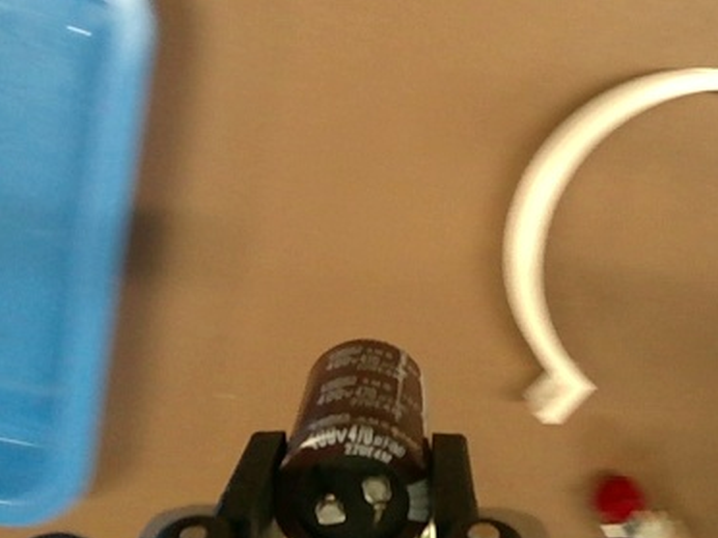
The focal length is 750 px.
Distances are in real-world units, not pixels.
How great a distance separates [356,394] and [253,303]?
0.20 metres

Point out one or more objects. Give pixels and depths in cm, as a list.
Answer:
- capacitor [354,442]: 14.1 cm

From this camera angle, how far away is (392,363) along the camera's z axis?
0.565 feet

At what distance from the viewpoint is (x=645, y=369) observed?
0.36m

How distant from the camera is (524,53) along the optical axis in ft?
1.03

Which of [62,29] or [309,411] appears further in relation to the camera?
[62,29]

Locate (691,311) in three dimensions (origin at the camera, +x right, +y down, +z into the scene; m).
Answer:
(0.158, 0.020, 0.347)

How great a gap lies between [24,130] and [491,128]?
204 millimetres

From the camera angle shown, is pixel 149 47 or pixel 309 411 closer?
pixel 309 411

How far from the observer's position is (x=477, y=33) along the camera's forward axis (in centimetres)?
31.1

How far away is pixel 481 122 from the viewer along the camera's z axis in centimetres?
32.3

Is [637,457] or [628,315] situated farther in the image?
[637,457]

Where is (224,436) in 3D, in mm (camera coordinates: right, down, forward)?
(-65, 81, 375)

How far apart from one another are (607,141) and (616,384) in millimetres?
119

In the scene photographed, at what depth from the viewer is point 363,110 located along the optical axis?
0.32 metres

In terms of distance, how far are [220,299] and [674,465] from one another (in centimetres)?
23.9

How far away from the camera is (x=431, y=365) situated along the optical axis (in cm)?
36.0

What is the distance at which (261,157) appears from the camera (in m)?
0.33
